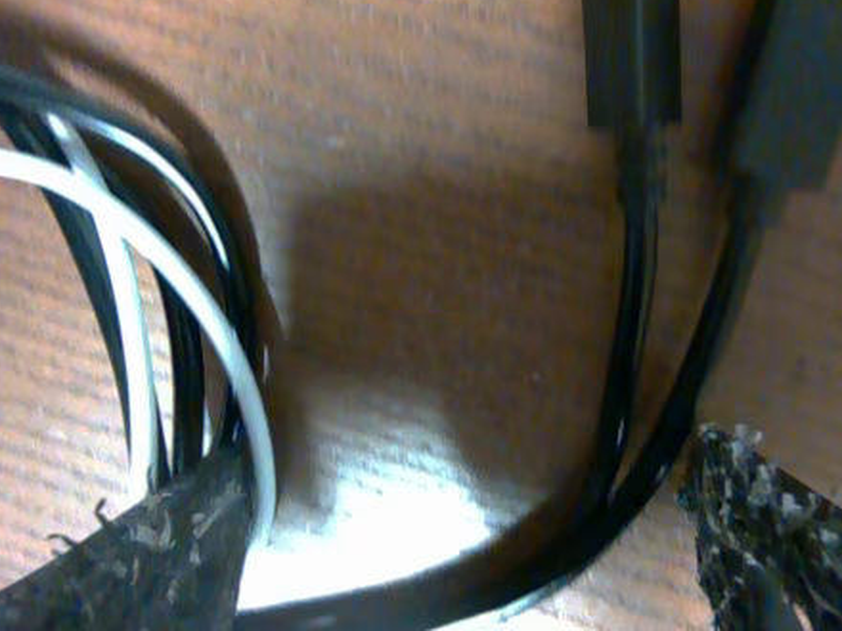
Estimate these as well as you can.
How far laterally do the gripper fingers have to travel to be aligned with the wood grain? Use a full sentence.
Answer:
I need to move sideways to line up with the wood grain, and the move is 1.2 cm left.
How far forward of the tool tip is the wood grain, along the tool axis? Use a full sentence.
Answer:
Moving straight along its axis, the tool tip reaches the level of the wood grain after 2.3 cm.
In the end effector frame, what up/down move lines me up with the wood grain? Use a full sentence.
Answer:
In the gripper's frame, the wood grain's up/down displacement from the approach line is 6.3 cm up.
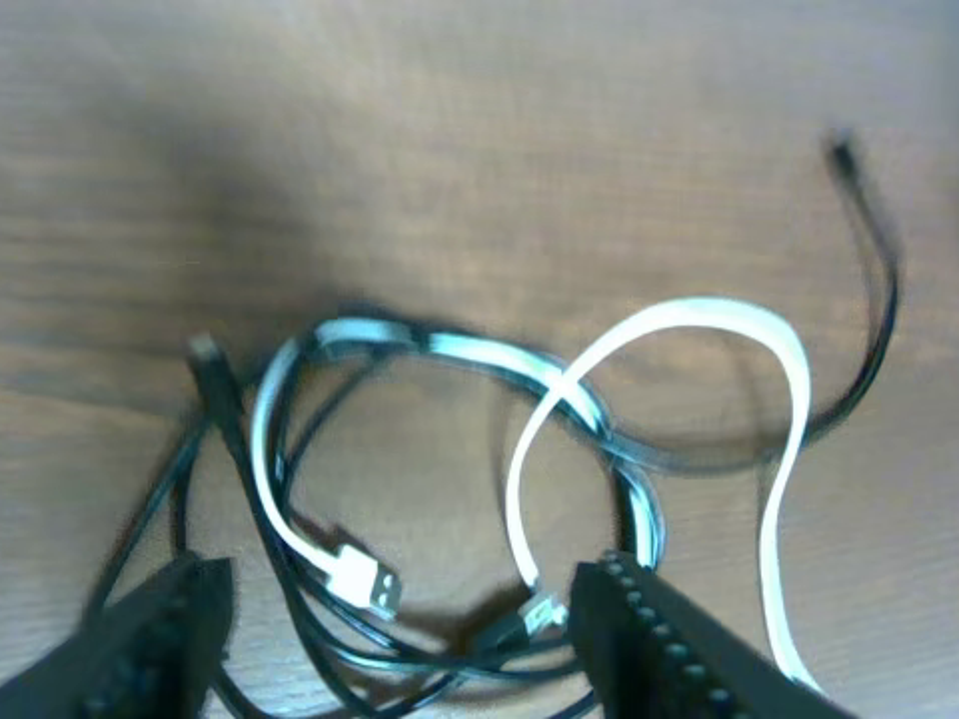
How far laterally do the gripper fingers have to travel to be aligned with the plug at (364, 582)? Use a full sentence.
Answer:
I need to move sideways to line up with the plug at (364, 582), and the move is 1.3 cm left.
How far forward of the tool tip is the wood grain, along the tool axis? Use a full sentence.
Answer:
Moving straight along its axis, the tool tip reaches the level of the wood grain after 15.2 cm.
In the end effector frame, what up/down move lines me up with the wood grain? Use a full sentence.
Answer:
In the gripper's frame, the wood grain's up/down displacement from the approach line is 3.1 cm up.
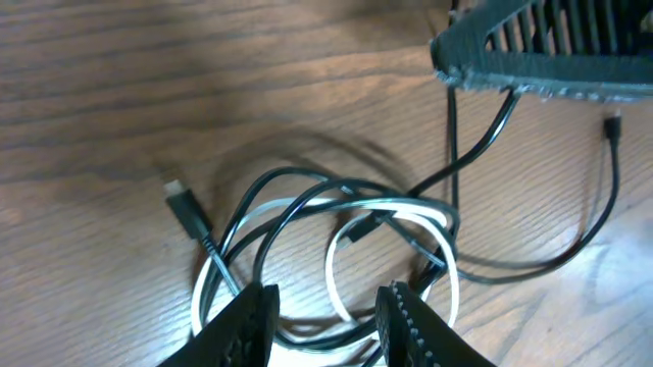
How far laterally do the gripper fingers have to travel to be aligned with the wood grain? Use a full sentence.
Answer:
I need to move sideways to line up with the wood grain, and the move is 6.4 cm left.
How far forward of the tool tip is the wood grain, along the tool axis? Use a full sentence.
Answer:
Moving straight along its axis, the tool tip reaches the level of the wood grain after 11.1 cm.
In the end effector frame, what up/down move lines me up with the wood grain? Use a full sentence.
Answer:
In the gripper's frame, the wood grain's up/down displacement from the approach line is 3.9 cm up.
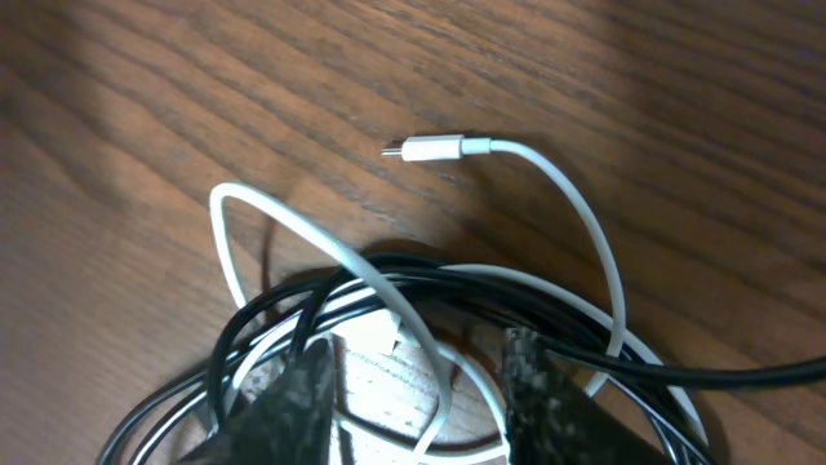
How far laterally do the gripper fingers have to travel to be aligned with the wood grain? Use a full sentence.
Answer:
I need to move sideways to line up with the wood grain, and the move is 8.1 cm left.
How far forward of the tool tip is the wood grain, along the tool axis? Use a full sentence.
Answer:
Moving straight along its axis, the tool tip reaches the level of the wood grain after 7.7 cm.
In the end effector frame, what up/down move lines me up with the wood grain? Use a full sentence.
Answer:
In the gripper's frame, the wood grain's up/down displacement from the approach line is 5.4 cm up.
